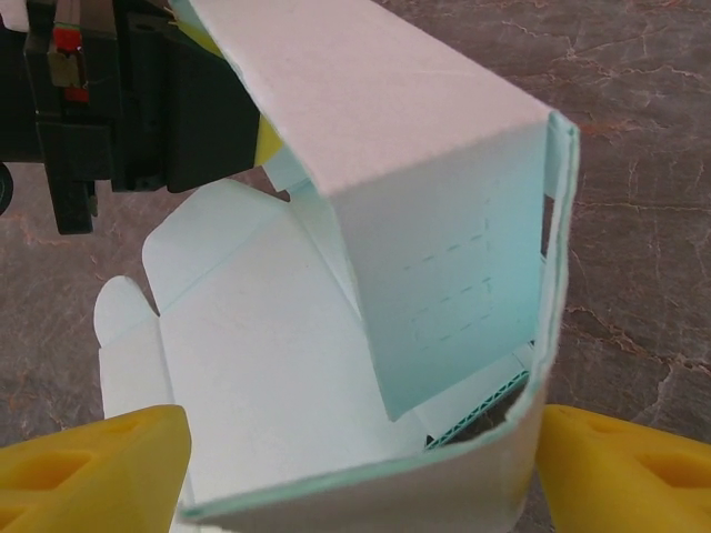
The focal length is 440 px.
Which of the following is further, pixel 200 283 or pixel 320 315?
pixel 200 283

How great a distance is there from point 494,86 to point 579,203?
146 mm

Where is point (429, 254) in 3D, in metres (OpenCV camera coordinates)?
(0.011, -0.001, 0.071)

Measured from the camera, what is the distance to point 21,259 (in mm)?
382

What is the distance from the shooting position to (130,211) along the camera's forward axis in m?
0.35

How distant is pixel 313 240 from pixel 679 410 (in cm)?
17.4

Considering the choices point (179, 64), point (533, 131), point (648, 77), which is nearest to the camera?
point (533, 131)

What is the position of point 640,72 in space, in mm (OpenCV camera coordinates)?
(141, -95, 216)

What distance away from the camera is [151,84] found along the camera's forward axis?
149 mm

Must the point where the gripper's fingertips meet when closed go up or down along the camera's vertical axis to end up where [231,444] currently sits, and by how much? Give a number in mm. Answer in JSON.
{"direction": "down", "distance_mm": 51}

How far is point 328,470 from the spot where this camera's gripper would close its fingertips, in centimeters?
10.3

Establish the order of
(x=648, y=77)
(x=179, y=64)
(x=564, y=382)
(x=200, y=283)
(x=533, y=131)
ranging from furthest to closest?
(x=200, y=283)
(x=648, y=77)
(x=564, y=382)
(x=179, y=64)
(x=533, y=131)

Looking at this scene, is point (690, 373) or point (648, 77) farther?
point (648, 77)

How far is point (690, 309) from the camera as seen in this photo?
0.523 feet

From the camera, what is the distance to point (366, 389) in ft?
0.63

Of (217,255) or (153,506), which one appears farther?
(217,255)

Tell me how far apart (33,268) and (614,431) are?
17.12 inches

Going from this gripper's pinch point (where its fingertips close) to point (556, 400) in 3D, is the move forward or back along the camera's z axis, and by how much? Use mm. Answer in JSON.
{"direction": "forward", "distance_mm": 70}

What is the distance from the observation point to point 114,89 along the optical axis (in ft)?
0.41

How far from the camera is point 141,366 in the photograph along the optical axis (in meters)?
0.25

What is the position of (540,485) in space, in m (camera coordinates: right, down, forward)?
(0.064, 0.079, 0.153)

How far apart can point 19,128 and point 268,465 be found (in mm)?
160

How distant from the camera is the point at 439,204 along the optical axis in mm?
66

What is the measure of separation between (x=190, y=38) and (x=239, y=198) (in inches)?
5.02

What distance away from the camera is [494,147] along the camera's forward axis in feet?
0.21

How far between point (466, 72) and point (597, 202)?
146 millimetres

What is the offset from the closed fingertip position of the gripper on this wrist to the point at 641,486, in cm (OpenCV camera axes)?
(4.0, -0.3, -3.2)
